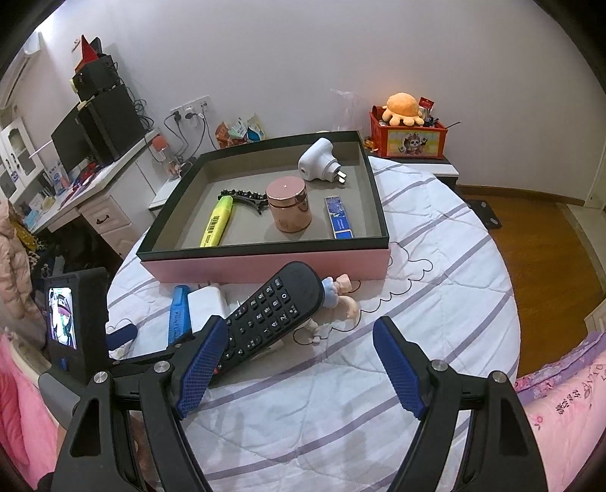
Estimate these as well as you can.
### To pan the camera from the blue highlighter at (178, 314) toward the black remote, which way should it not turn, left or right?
left

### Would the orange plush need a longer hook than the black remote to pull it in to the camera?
yes

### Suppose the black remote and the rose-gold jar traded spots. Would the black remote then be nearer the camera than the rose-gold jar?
no

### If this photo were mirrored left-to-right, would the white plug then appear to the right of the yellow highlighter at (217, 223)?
no

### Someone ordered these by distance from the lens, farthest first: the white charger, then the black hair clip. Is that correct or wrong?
wrong

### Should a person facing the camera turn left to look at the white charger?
no

